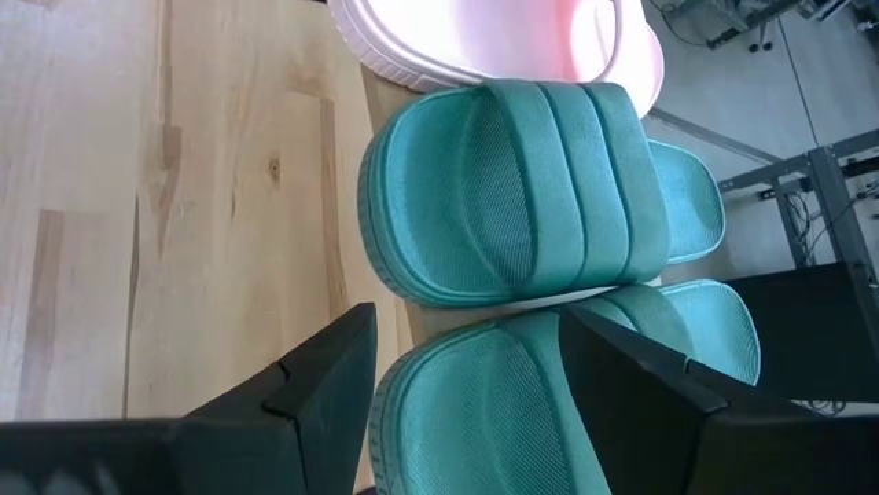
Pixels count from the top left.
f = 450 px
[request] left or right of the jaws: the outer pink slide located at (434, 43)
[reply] left
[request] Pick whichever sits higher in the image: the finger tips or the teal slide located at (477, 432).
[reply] The finger tips.
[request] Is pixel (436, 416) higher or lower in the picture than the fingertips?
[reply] Lower.
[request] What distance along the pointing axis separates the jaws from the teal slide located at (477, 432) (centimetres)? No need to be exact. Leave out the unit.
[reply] 3
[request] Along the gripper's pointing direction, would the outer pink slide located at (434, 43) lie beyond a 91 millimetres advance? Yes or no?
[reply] Yes.
